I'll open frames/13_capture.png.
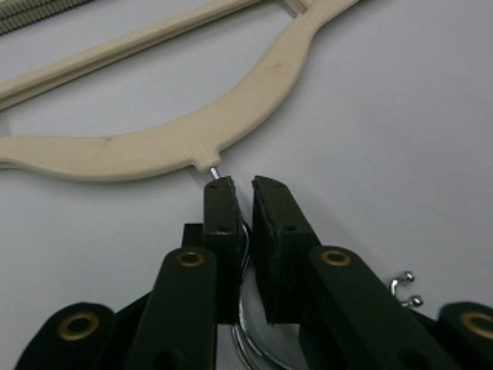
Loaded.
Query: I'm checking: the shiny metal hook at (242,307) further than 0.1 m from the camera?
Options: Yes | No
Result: No
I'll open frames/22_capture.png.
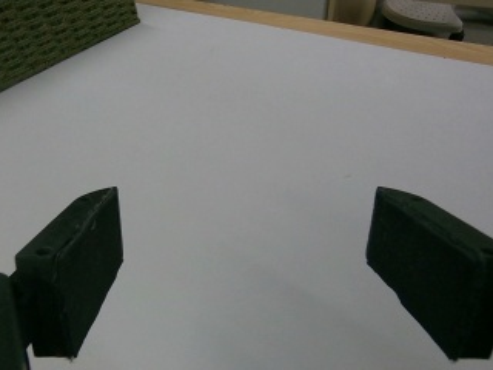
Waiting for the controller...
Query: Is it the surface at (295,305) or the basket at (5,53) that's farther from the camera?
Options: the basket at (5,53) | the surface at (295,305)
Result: the basket at (5,53)
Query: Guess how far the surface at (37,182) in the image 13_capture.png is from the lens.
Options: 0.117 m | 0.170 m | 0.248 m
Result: 0.117 m
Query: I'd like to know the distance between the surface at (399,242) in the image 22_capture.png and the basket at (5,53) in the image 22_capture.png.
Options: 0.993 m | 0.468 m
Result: 0.468 m
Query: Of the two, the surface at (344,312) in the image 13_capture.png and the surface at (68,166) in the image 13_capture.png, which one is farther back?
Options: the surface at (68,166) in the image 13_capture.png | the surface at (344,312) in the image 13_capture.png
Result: the surface at (68,166) in the image 13_capture.png
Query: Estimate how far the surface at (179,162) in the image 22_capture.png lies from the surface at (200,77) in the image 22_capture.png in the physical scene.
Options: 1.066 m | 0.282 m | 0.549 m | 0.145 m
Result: 0.145 m
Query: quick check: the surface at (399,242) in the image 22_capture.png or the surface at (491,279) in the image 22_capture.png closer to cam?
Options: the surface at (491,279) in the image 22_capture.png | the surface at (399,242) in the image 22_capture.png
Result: the surface at (491,279) in the image 22_capture.png
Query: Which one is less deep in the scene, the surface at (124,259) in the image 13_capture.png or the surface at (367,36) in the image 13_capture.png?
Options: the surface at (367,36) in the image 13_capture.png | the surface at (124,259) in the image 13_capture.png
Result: the surface at (124,259) in the image 13_capture.png
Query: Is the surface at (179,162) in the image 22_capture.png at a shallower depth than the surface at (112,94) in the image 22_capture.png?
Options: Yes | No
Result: Yes
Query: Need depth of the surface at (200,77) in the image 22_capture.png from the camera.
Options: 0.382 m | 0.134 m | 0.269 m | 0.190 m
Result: 0.382 m
